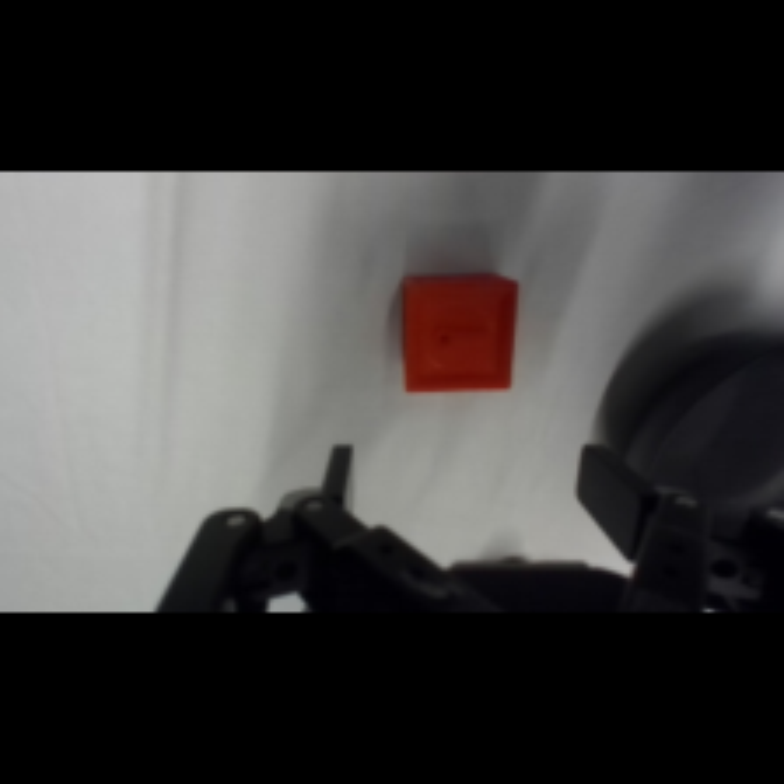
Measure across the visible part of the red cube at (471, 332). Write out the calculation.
Actual span ≈ 5.5 cm
Edges: (404, 332), (512, 332)
Span in pixels = 512 - 404 = 108 px
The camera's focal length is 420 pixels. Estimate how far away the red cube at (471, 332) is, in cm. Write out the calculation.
Depth = focal length · actual span / span in pixels = 420 · 5.5 / 108 = 21.4 cm
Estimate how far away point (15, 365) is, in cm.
27.7
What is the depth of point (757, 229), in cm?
23.7
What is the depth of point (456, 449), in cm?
28.8
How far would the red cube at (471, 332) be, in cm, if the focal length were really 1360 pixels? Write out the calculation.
Depth = focal length · actual span / span in pixels = 1360 · 5.5 / 108 = 69.3 cm
